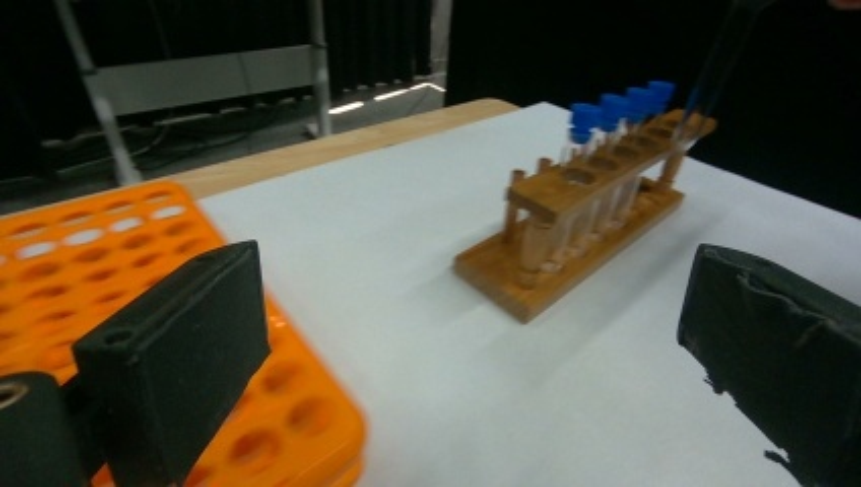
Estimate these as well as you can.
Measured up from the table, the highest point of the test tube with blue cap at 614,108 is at 4.9 in.
